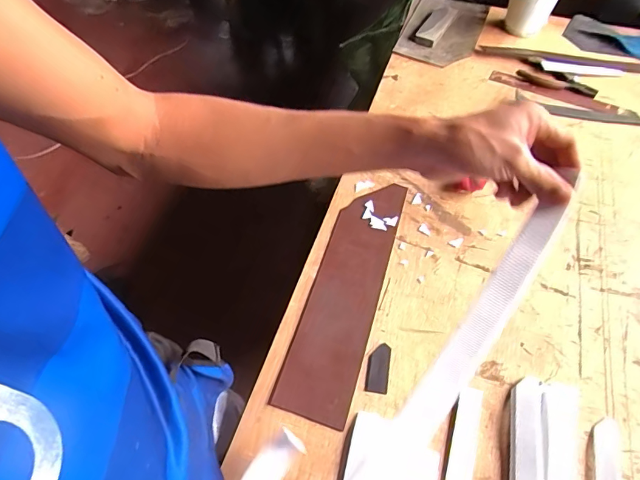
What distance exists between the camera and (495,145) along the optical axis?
33.7 centimetres

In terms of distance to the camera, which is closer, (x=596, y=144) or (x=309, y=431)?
(x=309, y=431)

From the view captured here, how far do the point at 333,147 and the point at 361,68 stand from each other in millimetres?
922

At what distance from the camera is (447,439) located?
1.747 ft

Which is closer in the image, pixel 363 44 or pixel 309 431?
pixel 309 431

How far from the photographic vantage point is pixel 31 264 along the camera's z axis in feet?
0.73

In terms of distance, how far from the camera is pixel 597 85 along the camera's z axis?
0.87 m

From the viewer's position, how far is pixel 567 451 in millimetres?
514

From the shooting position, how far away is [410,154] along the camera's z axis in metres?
0.35

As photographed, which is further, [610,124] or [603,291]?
[610,124]

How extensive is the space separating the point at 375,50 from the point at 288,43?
126.0 cm

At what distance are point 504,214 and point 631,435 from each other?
0.35 meters

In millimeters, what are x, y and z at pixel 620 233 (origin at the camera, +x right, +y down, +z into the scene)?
(479, -11, 693)

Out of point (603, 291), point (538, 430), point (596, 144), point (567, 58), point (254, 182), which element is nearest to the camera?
point (254, 182)

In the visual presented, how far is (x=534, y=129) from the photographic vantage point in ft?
1.13

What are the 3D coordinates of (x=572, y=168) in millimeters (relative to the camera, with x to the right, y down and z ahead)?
(201, -57, 346)

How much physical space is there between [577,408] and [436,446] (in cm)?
18.8

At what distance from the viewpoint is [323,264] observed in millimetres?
686

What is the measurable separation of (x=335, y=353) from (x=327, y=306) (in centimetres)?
7.0

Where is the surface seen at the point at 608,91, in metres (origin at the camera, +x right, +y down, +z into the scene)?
(0.570, -0.294, 0.859)

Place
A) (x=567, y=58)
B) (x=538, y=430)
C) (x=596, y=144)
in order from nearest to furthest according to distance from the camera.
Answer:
(x=538, y=430)
(x=596, y=144)
(x=567, y=58)

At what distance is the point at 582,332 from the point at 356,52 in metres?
0.90

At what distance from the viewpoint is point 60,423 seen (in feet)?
0.78
